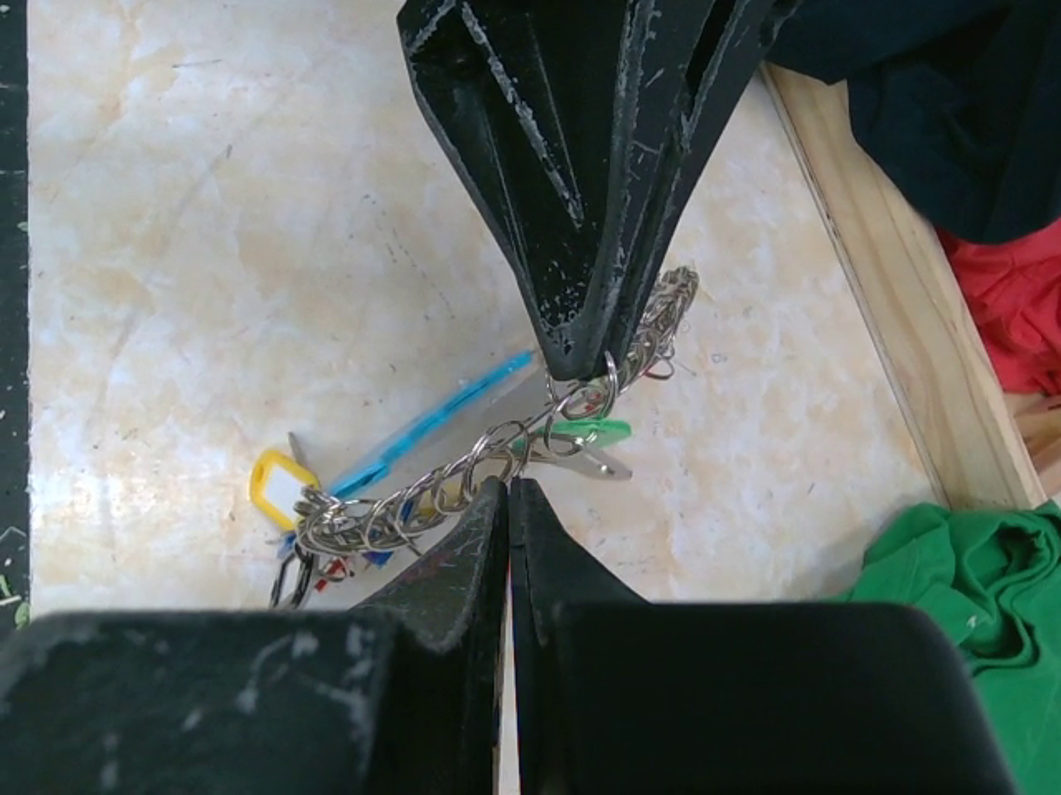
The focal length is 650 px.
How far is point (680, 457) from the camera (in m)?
0.334
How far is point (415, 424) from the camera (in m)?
0.283
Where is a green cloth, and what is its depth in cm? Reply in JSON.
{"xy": [978, 570], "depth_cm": 34.9}
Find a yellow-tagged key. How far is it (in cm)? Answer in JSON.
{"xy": [277, 479], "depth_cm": 25.2}
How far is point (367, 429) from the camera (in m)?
0.274
